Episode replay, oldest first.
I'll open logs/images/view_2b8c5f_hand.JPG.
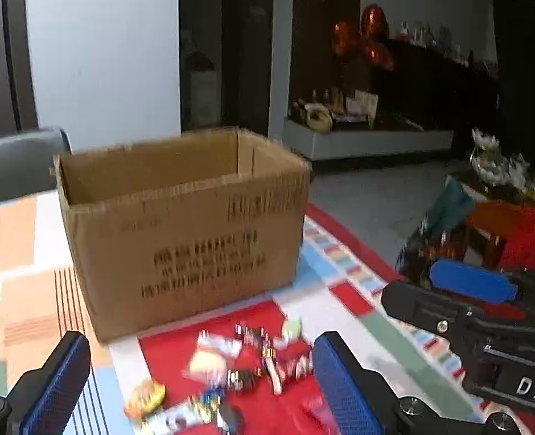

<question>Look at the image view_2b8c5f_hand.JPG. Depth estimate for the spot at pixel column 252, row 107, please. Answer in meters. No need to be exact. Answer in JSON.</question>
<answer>{"value_m": 3.1}</answer>
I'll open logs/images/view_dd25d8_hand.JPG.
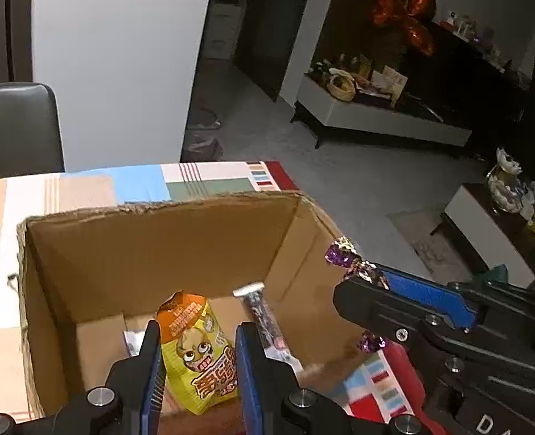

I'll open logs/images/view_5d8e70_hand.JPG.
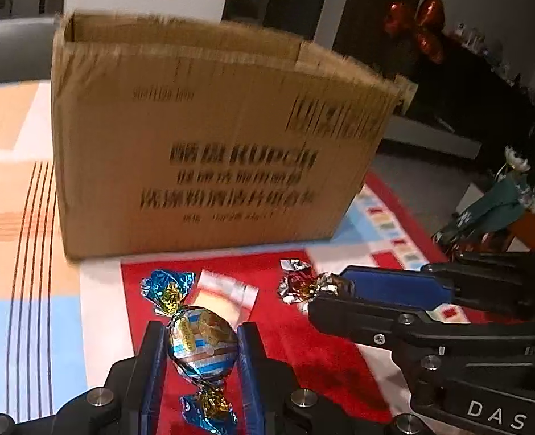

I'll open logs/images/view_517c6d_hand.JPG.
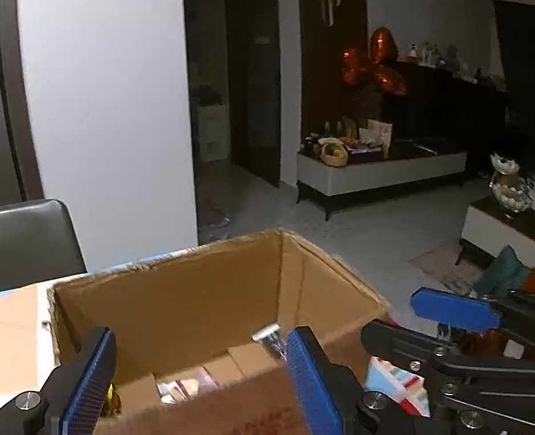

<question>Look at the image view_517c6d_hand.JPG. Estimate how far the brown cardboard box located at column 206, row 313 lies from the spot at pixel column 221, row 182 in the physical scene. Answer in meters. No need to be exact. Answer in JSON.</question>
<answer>{"value_m": 2.8}</answer>
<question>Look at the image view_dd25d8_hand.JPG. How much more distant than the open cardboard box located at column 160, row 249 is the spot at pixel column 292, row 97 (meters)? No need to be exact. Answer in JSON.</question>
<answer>{"value_m": 2.3}</answer>
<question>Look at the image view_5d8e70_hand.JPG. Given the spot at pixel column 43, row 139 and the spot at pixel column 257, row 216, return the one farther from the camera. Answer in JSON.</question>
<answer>{"value": "spot at pixel column 43, row 139"}</answer>
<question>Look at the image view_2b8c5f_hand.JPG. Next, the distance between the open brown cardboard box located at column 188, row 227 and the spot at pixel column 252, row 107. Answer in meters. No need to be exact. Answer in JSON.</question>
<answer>{"value_m": 3.0}</answer>
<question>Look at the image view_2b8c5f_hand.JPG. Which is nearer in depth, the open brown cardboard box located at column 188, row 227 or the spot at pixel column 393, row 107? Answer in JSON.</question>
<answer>{"value": "open brown cardboard box located at column 188, row 227"}</answer>
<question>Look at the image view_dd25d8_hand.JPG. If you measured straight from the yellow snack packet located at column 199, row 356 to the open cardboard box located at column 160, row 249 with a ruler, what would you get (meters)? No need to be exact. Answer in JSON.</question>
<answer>{"value_m": 0.2}</answer>
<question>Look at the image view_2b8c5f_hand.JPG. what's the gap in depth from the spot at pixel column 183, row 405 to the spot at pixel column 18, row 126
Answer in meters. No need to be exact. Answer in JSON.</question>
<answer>{"value_m": 0.8}</answer>
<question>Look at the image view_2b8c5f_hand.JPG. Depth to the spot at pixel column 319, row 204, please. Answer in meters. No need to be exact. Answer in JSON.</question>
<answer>{"value_m": 2.3}</answer>
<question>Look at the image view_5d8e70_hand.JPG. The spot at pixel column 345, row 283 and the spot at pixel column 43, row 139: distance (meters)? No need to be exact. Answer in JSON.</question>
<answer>{"value_m": 0.4}</answer>
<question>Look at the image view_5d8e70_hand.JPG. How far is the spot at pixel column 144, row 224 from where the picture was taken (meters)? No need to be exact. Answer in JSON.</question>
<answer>{"value_m": 0.2}</answer>
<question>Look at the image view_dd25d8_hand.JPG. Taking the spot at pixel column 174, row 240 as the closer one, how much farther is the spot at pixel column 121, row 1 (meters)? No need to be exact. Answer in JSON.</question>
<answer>{"value_m": 0.6}</answer>
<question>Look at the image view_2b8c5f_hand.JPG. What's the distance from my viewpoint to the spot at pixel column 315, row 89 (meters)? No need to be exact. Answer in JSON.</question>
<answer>{"value_m": 2.6}</answer>
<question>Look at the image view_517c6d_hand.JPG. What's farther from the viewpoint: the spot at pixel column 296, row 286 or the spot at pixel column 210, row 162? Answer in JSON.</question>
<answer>{"value": "spot at pixel column 210, row 162"}</answer>
